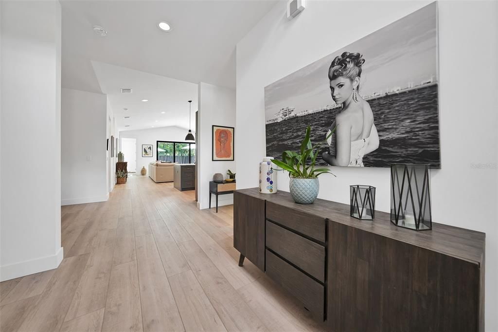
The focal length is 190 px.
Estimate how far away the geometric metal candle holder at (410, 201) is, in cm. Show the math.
Edges: (411, 164), (410, 229)
True span ≈ 30.5 cm
Apparent span = √((411 - 410)² + (229 - 164)²) = 65 px
Depth = focal length × true span / apparent span = 190 × 30.5 / 65 = 89.2 cm
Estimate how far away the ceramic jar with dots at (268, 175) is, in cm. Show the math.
Edges: (268, 156), (268, 194)
True span ≈ 34.0 cm
Apparent span = 194 - 156 = 38 px
Depth = focal length × true span / apparent span = 190 × 34.0 / 38 = 170.0 cm
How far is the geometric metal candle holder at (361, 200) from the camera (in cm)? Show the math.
Edges: (362, 185), (362, 219)
True span ≈ 18.9 cm
Apparent span = 219 - 185 = 34 px
Depth = focal length × true span / apparent span = 190 × 18.9 / 34 = 105.6 cm
